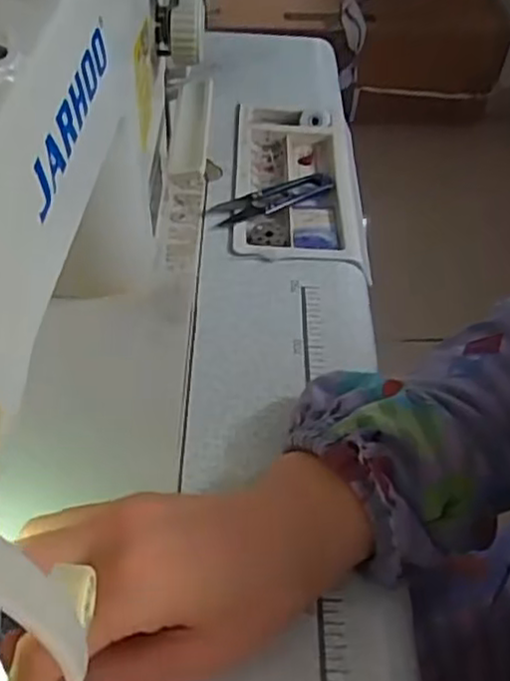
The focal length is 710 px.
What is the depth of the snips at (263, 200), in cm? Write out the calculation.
Edges: (215, 225), (334, 184)
Physical size ≈ 9.4 cm
Size in pixels = √((334 - 215)² + (225 - 184)²) = 126 px
Depth = focal length × physical size / size in pixels = 710 × 9.4 / 126 = 53.0 cm
